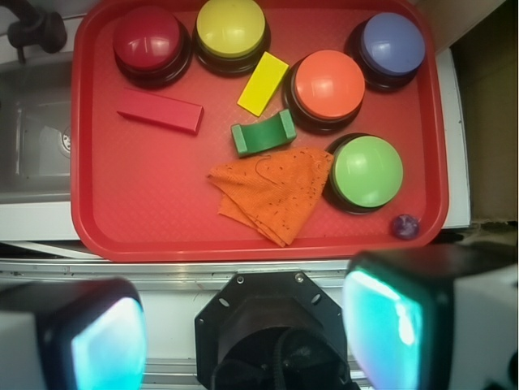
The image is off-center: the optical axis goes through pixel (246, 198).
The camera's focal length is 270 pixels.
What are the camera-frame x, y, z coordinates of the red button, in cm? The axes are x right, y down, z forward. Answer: (-9.9, -15.9, 25.8)
